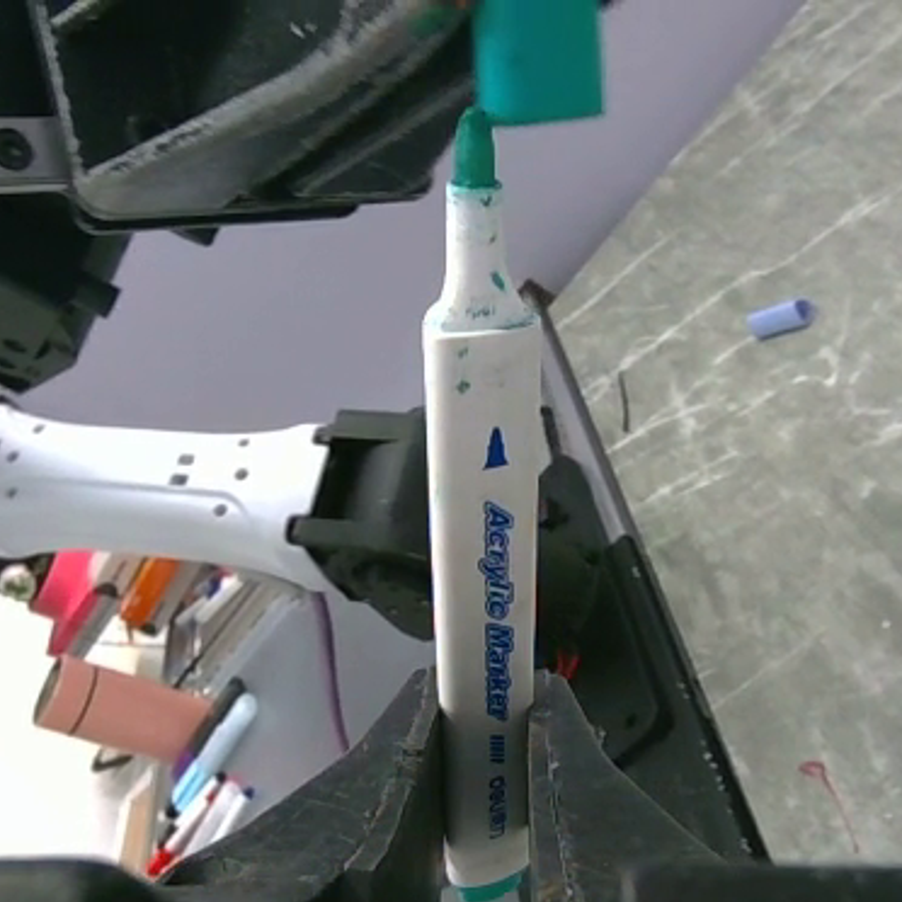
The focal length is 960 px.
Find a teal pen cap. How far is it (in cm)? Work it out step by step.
Pixel: (534, 47)
Edges: (476, 63), (600, 63)
Apparent size = 600 - 476 = 124 px
Actual size ~ 1.2 cm
Distance from the camera = focal length * actual size / apparent size = 960 * 1.2 / 124 = 9.3 cm
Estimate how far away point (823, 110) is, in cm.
49.8
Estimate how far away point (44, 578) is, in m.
1.32
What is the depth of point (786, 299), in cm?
46.1
